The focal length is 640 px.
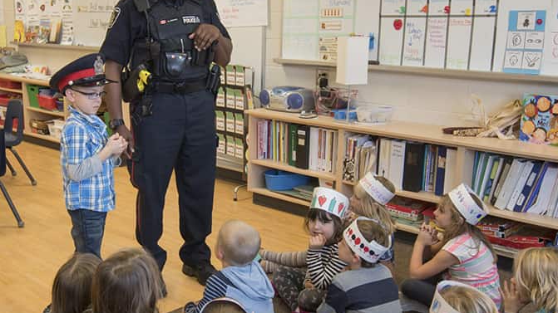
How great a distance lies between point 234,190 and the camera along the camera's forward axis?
5296 millimetres

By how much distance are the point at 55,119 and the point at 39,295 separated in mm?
4121

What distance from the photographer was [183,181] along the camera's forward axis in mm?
3349

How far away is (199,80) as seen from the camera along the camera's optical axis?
10.6 feet

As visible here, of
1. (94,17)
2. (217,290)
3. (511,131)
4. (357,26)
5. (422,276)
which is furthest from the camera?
(94,17)

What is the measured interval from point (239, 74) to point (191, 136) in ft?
6.62

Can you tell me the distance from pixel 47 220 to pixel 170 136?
174 cm

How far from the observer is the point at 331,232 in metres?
2.97

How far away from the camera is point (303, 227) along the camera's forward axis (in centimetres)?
442

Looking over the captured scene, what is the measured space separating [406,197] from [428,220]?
7.9 inches

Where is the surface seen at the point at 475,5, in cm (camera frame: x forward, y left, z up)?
(395, -116, 90)

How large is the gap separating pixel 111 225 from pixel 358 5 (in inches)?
89.3

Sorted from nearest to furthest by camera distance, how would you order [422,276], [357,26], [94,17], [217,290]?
[217,290], [422,276], [357,26], [94,17]

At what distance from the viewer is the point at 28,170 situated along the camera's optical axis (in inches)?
223

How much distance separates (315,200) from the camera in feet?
9.69

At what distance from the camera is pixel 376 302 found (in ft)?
8.13

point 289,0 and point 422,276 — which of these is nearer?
point 422,276

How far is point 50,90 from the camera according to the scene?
667 centimetres

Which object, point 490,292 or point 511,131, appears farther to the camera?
point 511,131

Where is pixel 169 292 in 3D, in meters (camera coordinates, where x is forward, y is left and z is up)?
(3.29, 0.57, -0.71)

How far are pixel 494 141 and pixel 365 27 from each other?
127cm

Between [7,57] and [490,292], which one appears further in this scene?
[7,57]

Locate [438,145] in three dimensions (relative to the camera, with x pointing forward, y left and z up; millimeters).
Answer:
(3913, -944, 63)
